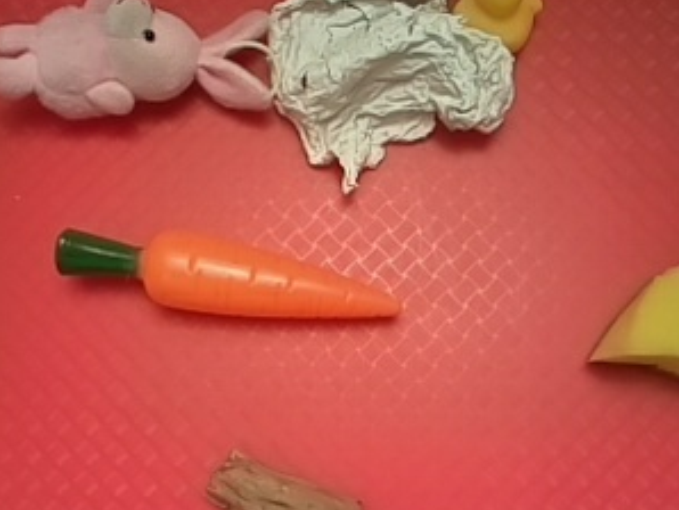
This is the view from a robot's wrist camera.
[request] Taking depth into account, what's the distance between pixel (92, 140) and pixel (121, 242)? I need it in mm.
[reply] 47 mm.
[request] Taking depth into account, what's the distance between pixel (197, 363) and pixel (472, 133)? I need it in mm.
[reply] 143 mm.
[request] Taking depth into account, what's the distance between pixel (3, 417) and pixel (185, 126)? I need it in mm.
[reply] 138 mm.
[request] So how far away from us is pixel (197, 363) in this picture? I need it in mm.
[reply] 293 mm.
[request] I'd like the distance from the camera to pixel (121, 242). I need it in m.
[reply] 0.297 m.
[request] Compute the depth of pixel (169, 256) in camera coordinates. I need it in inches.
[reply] 11.4 in.
